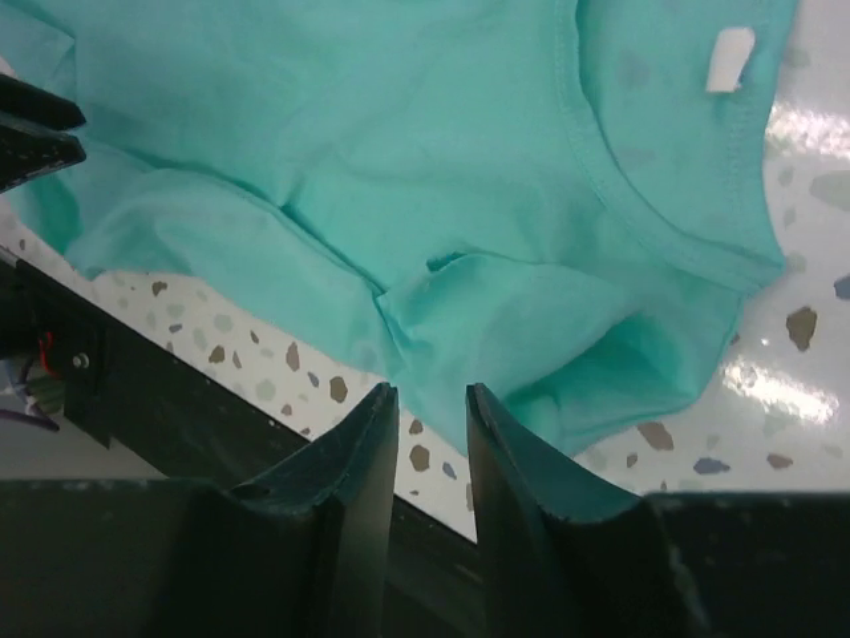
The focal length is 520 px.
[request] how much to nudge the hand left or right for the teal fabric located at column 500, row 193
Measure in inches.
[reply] Roughly 1.4 in right for the teal fabric located at column 500, row 193.
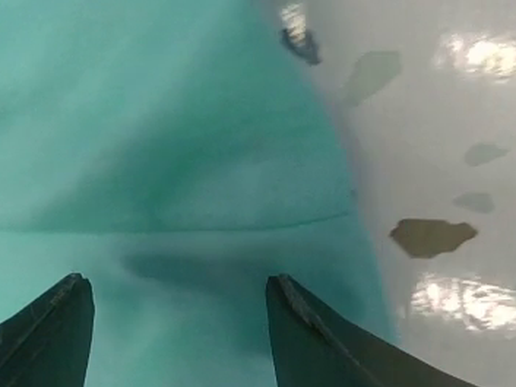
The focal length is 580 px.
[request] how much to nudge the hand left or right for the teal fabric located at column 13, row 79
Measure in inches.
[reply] Roughly 1.8 in left for the teal fabric located at column 13, row 79.
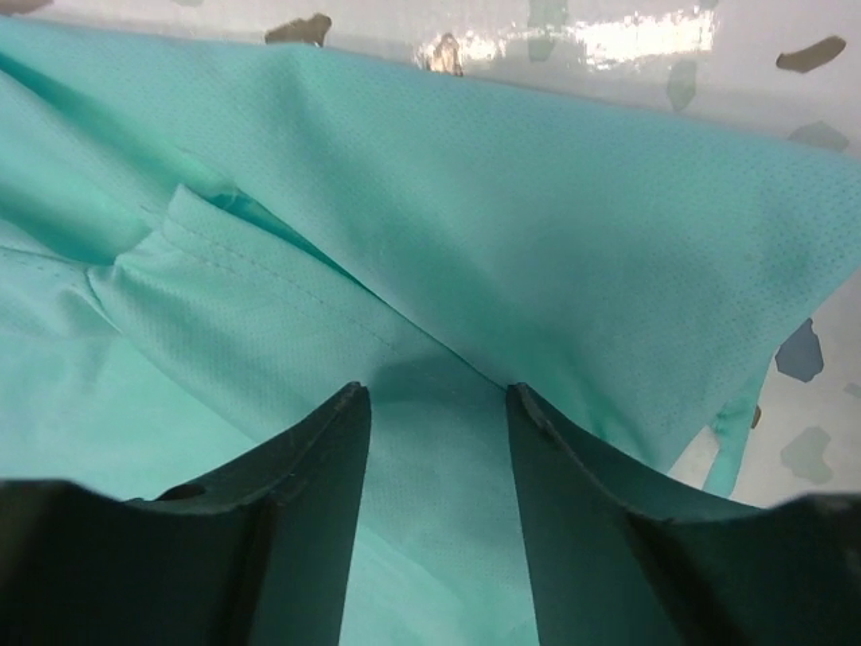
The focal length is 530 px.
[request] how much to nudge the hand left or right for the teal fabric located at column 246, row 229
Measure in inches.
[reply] Roughly 2.2 in left for the teal fabric located at column 246, row 229.
